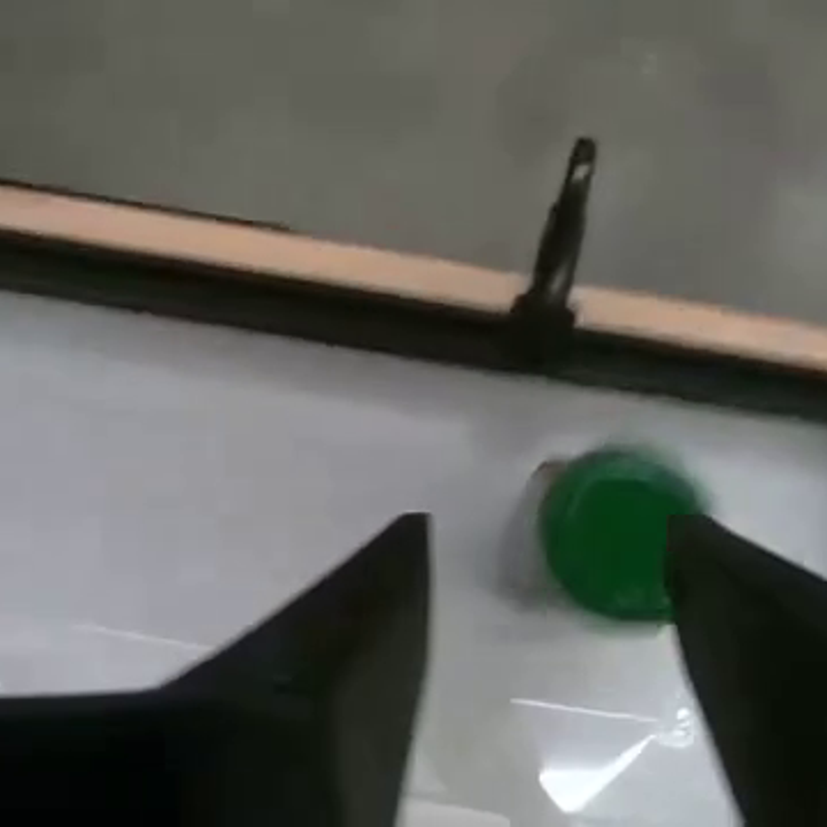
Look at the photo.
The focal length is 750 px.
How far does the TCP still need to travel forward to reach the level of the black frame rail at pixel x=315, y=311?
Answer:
approximately 8 in
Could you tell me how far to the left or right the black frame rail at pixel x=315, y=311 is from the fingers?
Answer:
left by 3 in
